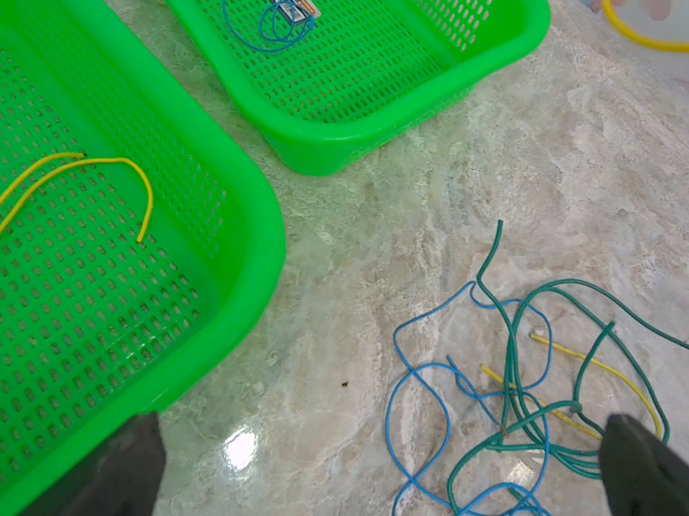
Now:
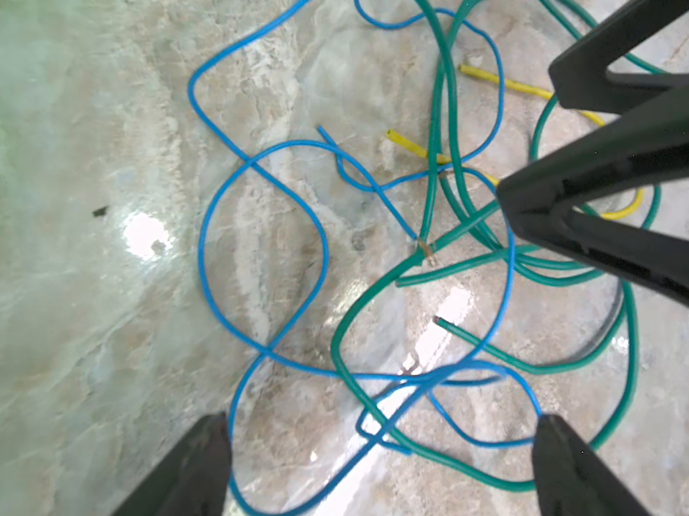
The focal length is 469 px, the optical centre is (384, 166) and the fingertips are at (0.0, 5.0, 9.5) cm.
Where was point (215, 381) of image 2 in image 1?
[385, 490]
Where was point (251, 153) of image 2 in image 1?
[414, 366]
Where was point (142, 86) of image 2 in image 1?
[368, 325]
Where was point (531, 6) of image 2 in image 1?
[575, 303]
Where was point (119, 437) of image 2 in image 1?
[338, 507]
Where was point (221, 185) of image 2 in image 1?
[398, 381]
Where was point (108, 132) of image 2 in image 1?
[352, 346]
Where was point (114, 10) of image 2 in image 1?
[361, 289]
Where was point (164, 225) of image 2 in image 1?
[370, 397]
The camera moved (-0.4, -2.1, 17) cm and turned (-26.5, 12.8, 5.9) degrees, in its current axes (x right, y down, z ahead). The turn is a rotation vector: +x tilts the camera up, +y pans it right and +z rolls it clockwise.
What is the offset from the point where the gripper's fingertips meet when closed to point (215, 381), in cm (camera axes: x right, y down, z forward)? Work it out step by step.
Same point in image 1: (385, 490)
Lens distortion: small, but non-square pixels can throw off triangulation
Depth ≈ 14.0 cm
Right of the camera ≈ -5.0 cm
Down from the camera ≈ 6.0 cm
From the fingertips = (right, down, depth) - fingertips = (-5.0, 6.0, 14.0) - (0.0, 5.0, 9.5) = (-5.0, 1.0, 4.5) cm
Would the fingertips close on that exact spot? no
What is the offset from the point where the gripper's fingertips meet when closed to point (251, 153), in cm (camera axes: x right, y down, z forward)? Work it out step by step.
Same point in image 1: (414, 366)
Lens distortion: small
Without the rotation = (414, 366) rotated by (26.5, -12.8, -5.9) degrees = (317, 140)
Disparity in x = 317 - 251 = 66 px
Pixels from centre = 317 - 384 = -67 px
Depth = (focal length × move right - pixels from centre × move ahead) / disparity = (469 × (-0.4) - (-67) × 17) / 66 = (-187.6 - (-1139)) / 66 = 951.4 / 66 = 14.4 cm
Right of the camera = (x - centre x) × depth / focal length = (251 - 384) × 14.4 / 469 = -4.1 cm
Down from the camera = (y - centre y) × depth / focal length = (153 - 166) × 14.4 / 469 = -0.4 cm
From the fingertips = (right, down, depth) - fingertips = (-4.1, -0.4, 14.4) - (0.0, 5.0, 9.5) = (-4.1, -5.4, 4.9) cm
Would the fingertips close on that exact spot? no
